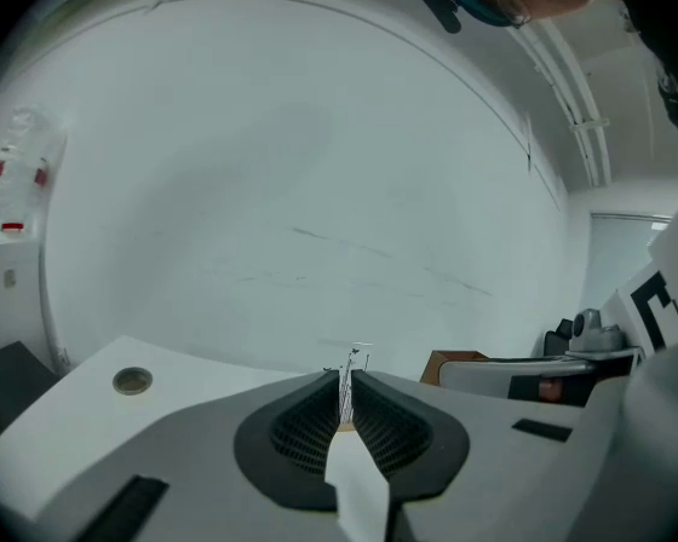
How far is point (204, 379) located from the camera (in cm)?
26.1

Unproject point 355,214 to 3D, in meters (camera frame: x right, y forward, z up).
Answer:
(0.049, 0.544, 0.172)

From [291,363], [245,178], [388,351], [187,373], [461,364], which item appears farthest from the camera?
[388,351]

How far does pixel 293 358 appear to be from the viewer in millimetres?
529

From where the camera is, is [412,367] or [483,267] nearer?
[412,367]

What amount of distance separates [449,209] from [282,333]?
76.0 cm

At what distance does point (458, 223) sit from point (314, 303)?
654mm

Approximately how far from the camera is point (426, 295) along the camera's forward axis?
65.3 centimetres

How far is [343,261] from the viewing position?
54.8cm

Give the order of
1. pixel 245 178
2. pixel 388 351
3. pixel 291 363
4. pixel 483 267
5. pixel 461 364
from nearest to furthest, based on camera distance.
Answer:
1. pixel 461 364
2. pixel 245 178
3. pixel 291 363
4. pixel 388 351
5. pixel 483 267

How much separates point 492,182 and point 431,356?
3.064 feet

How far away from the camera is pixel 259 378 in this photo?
1.061ft

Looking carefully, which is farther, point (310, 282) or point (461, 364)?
point (310, 282)

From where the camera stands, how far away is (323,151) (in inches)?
19.54

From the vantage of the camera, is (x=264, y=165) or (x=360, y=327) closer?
(x=264, y=165)

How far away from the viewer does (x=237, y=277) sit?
1.543ft

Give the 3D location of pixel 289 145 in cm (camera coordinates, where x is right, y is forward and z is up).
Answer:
(-14.4, 46.8, 36.4)

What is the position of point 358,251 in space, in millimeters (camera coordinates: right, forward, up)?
(61, 558, 62)

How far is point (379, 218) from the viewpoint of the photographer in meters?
0.567

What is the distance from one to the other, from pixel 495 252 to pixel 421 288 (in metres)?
0.541

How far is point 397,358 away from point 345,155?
0.741 m

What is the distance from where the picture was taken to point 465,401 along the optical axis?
52 millimetres

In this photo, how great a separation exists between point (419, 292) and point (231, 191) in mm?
690
